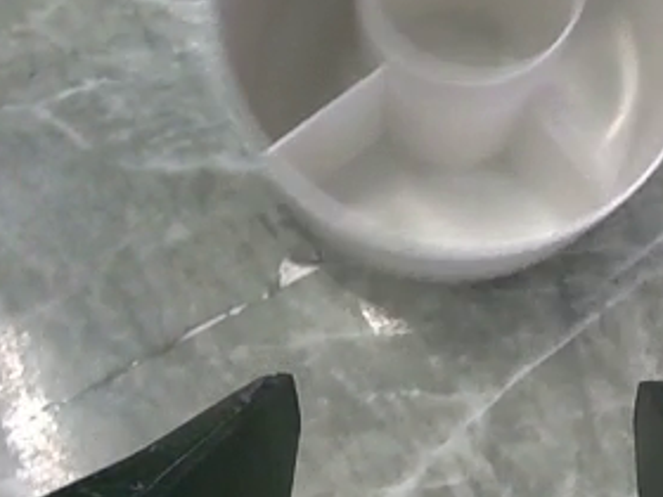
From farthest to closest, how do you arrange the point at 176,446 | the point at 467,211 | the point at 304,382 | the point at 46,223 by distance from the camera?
1. the point at 46,223
2. the point at 304,382
3. the point at 467,211
4. the point at 176,446

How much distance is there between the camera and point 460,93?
0.273 meters

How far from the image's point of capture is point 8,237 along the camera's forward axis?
1.261 ft

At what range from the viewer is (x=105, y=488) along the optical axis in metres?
0.100

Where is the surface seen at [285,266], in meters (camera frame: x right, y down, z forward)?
(-0.017, 0.007, 0.371)

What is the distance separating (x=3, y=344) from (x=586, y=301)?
8.77 inches

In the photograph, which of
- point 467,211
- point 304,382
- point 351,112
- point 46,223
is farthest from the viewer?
point 46,223

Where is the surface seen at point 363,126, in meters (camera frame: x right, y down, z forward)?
(0.011, -0.040, 0.310)

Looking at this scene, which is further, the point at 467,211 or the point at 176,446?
the point at 467,211

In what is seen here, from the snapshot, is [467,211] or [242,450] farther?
[467,211]

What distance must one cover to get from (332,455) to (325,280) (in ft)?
0.220

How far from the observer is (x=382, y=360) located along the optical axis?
0.359 metres

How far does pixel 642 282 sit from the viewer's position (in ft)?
1.161

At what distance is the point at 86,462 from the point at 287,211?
0.394 feet

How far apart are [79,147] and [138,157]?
0.023 m

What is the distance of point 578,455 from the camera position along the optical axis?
343mm

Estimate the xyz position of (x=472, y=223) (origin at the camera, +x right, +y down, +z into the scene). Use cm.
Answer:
(5.1, -0.9, 33.6)

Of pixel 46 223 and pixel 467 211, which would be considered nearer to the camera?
pixel 467 211

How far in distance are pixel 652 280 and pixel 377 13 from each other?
161 millimetres

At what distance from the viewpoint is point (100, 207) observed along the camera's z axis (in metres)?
0.383

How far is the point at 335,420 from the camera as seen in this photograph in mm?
356

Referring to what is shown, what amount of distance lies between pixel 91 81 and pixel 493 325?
18.8cm

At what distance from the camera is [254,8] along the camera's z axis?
303mm
